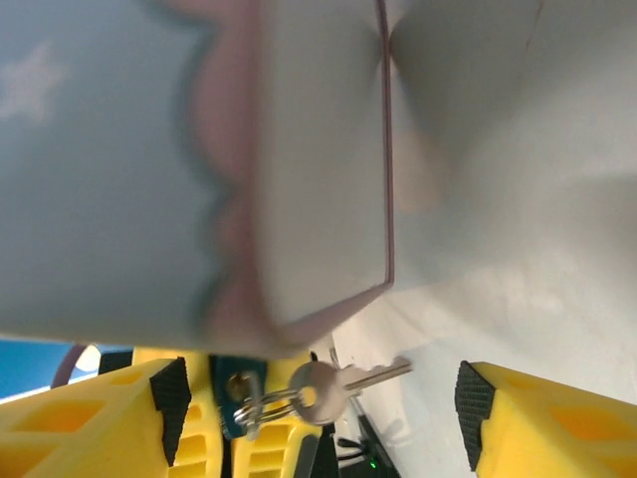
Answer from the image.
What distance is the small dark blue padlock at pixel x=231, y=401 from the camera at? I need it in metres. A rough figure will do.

Its depth is about 0.10 m.

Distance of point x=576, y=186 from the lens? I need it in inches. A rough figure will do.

Somewhere near 4 in.

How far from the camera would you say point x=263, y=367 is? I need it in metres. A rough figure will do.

It's 0.10 m away.

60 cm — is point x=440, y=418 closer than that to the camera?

yep

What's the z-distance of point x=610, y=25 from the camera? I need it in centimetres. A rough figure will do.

The depth is 8 cm.

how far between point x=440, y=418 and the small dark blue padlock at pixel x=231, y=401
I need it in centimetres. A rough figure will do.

Somewhere around 20 cm.

